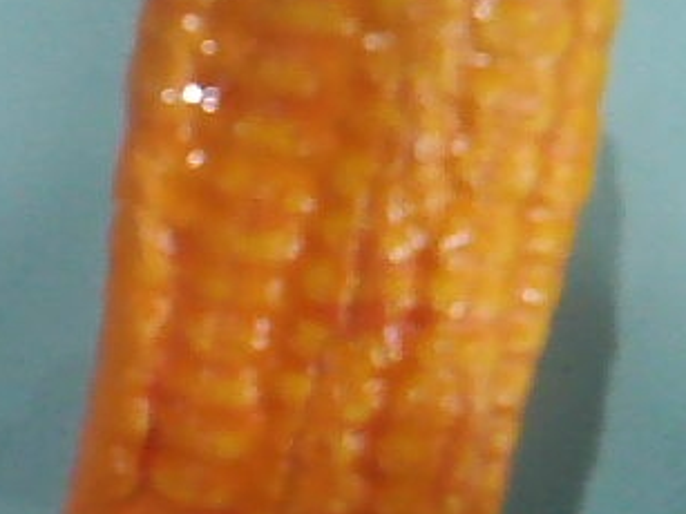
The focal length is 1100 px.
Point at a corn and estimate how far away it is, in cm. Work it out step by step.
Position in the image: (360, 157)
Endpoints: (106, 321), (527, 394)
Size in pixels = sqrt((527 - 106)**2 + (394 - 321)**2) = 427 px
Physical size ~ 3.4 cm
Distance = focal length * physical size / size in pixels = 1100 * 3.4 / 427 = 8.8 cm
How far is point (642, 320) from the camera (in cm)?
13.4
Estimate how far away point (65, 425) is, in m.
0.154
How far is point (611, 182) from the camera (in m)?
0.134
